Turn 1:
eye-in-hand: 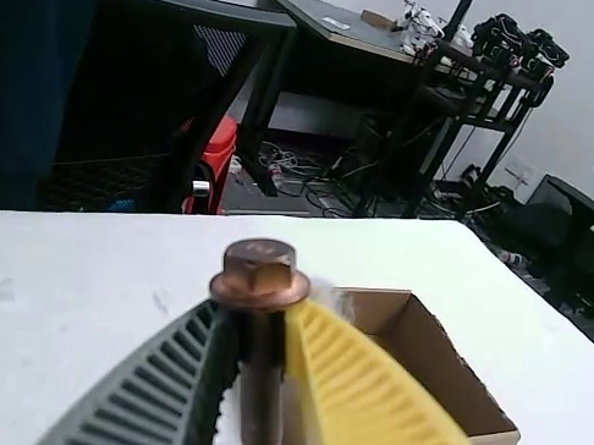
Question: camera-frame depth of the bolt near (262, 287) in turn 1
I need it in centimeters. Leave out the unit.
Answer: 10.8

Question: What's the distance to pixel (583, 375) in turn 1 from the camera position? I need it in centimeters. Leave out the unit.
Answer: 54.3

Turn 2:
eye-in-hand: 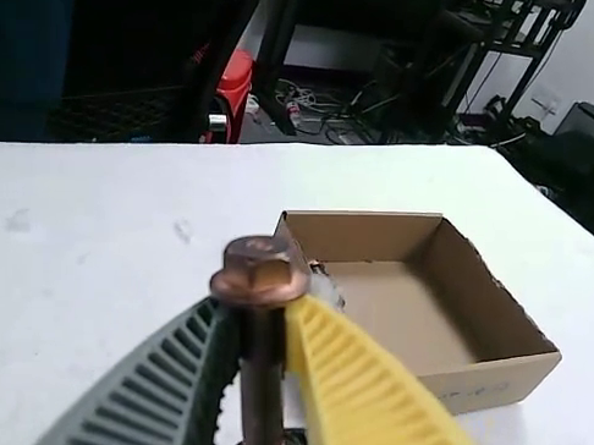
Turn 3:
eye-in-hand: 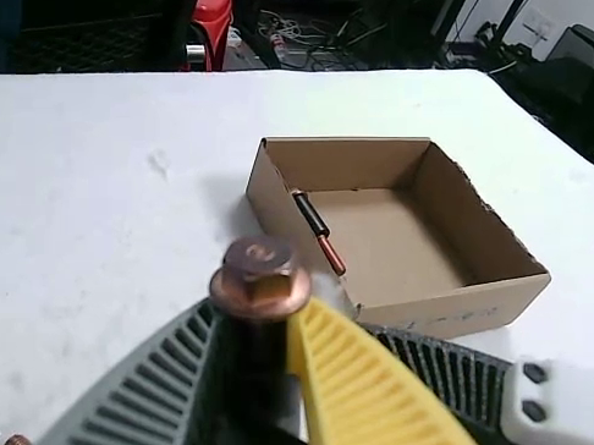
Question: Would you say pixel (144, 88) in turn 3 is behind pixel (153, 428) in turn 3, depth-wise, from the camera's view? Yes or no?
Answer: Yes.

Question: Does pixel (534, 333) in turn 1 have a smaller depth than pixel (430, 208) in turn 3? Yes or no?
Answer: No.

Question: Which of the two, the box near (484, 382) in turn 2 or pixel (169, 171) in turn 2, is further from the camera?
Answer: pixel (169, 171) in turn 2

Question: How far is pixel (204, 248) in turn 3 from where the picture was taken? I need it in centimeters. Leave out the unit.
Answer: 30.3

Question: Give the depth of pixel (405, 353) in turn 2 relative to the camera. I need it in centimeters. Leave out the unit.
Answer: 35.4

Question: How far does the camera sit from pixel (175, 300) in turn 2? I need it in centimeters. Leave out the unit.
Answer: 32.4

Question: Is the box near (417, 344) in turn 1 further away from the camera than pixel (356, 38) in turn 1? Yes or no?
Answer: No.

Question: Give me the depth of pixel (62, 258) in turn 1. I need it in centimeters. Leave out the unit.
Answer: 36.7

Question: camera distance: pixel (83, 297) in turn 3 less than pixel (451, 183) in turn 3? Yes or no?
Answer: Yes.

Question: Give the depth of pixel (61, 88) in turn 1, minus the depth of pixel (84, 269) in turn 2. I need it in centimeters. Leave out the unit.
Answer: 6.4

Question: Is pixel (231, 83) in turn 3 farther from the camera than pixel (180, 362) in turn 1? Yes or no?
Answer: Yes.

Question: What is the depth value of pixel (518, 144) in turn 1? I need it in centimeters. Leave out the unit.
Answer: 210.9

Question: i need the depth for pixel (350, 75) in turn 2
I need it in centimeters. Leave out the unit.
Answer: 208.4

